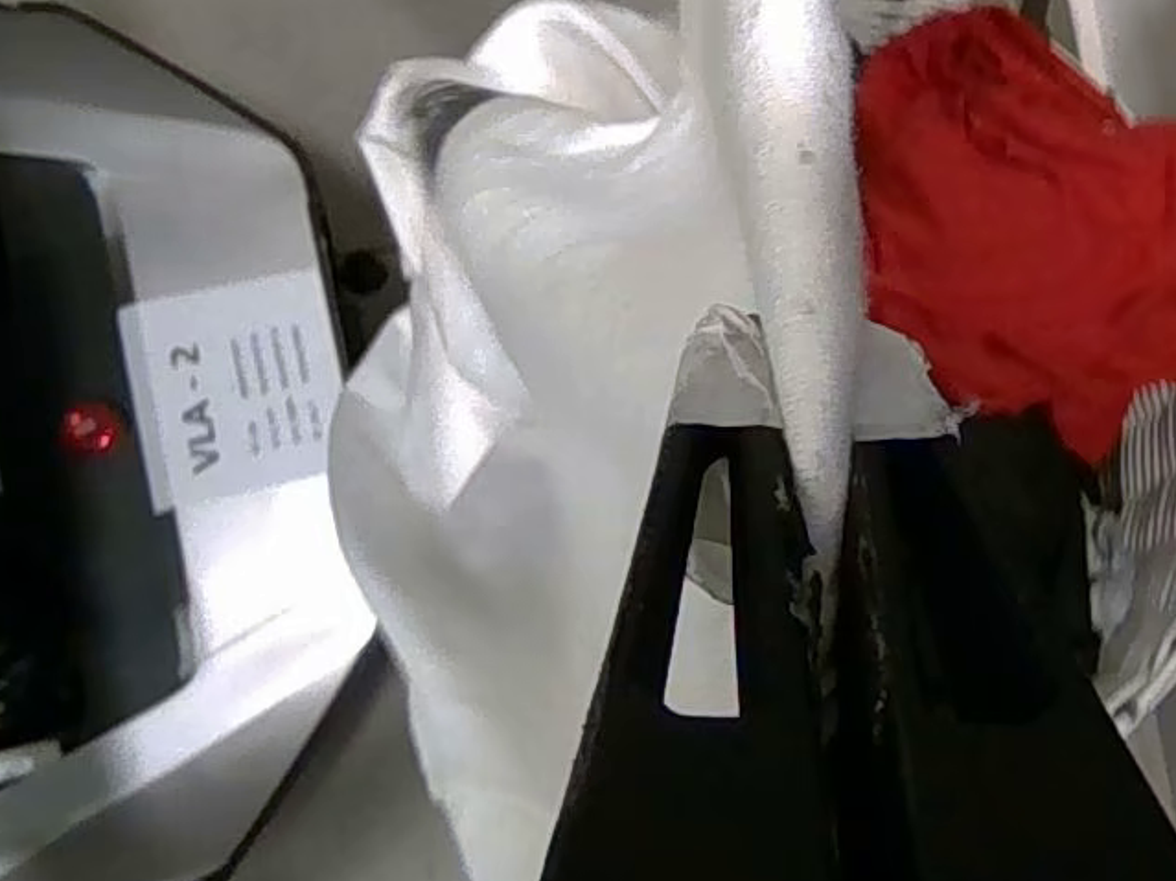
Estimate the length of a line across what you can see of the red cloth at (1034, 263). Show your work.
Actual size ≈ 15.2 cm
Opposite edges: (963, 402), (1115, 106)
Size in the image = √((1115 - 963)² + (402 - 106)²) = 333 px
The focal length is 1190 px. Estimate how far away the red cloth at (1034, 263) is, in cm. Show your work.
Depth = focal length · actual size / size in the image = 1190 · 15.2 / 333 = 54.3 cm
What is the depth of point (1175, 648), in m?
0.516
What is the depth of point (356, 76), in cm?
84.7
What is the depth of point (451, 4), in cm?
86.1
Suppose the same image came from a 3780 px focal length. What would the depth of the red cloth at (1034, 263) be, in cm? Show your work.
Depth = focal length · actual size / size in the image = 3780 · 15.2 / 333 = 172.5 cm
